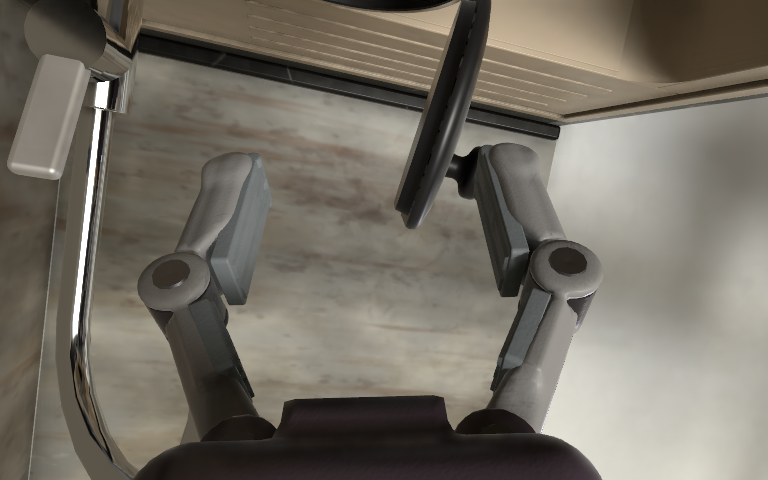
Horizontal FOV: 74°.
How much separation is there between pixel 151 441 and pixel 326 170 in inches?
15.67

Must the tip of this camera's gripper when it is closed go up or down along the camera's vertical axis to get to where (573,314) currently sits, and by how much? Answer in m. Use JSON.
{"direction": "down", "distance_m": 0.025}

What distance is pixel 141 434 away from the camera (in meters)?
0.62

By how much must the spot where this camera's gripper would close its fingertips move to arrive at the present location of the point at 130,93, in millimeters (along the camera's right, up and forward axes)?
(-165, 86, 217)

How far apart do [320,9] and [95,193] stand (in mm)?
196

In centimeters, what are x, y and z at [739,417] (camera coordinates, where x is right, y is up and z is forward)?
(58.6, -29.2, 83.5)

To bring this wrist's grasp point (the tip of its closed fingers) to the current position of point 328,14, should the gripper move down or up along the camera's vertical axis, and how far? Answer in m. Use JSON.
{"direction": "up", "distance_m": 0.147}

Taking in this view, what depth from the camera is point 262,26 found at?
0.42 metres

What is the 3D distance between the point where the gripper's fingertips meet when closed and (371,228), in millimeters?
527

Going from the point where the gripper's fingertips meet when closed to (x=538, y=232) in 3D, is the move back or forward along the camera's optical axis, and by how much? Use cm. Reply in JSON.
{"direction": "back", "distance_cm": 2.2}

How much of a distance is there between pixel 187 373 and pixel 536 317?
5.9 cm

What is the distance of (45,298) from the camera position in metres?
0.57

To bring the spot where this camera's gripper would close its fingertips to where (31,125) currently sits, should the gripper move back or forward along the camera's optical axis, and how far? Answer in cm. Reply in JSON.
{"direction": "forward", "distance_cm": 14.1}

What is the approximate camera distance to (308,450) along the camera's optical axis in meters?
0.06

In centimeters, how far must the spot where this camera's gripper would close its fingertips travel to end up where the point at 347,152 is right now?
51.8

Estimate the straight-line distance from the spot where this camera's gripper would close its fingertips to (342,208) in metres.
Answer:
0.52

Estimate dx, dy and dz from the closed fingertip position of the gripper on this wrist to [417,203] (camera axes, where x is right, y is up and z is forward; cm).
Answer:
(1.5, 0.2, 6.1)

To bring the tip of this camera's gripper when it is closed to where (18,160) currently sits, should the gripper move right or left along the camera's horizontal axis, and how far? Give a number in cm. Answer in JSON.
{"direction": "left", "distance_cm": 18.0}

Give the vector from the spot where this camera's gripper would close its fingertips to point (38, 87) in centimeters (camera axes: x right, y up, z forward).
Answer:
(-17.9, 6.9, 14.7)

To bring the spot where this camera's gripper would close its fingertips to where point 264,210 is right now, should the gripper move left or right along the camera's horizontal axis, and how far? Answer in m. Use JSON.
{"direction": "left", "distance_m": 0.025}
